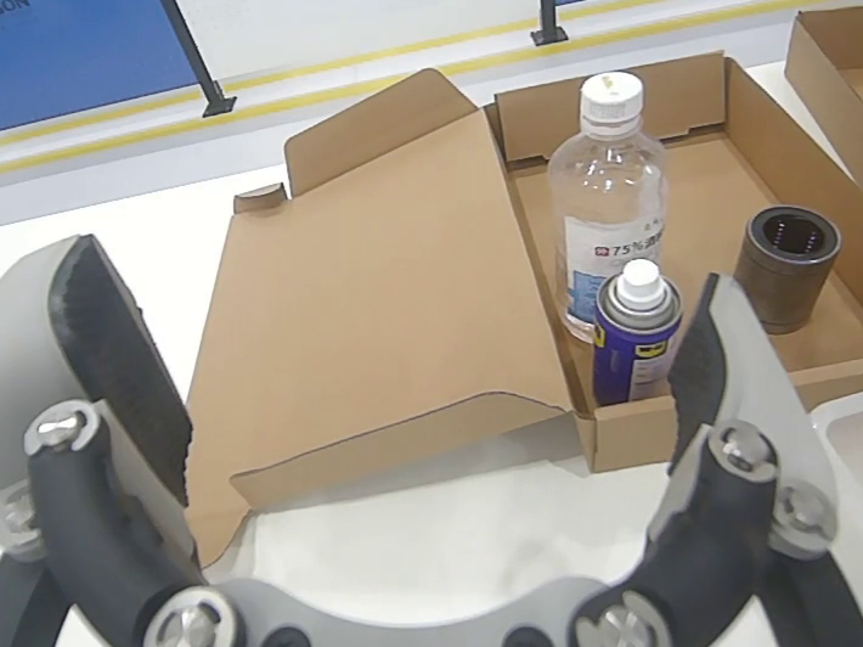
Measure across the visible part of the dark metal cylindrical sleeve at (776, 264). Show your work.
Actual size ≈ 5.0 cm
Edges: (741, 249), (823, 285)
Size in pixels = √((823 − 741)² + (285 − 249)²) = 90 px
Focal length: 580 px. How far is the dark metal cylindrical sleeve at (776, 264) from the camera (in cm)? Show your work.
Distance from the camera = focal length × actual size / size in pixels = 580 × 5.0 / 90 = 32.2 cm
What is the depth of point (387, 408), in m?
0.350
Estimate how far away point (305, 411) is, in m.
0.380
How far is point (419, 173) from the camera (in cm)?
49.7
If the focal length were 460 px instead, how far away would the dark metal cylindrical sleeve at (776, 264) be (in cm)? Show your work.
Distance from the camera = focal length × actual size / size in pixels = 460 × 5.0 / 90 = 25.6 cm
